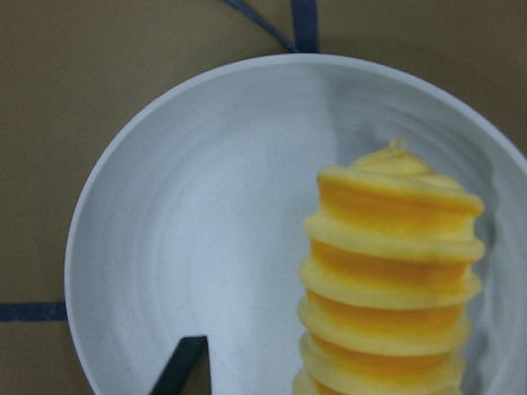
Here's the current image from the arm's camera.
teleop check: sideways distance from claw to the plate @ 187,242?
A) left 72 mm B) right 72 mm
A
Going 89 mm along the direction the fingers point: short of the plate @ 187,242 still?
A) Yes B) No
B
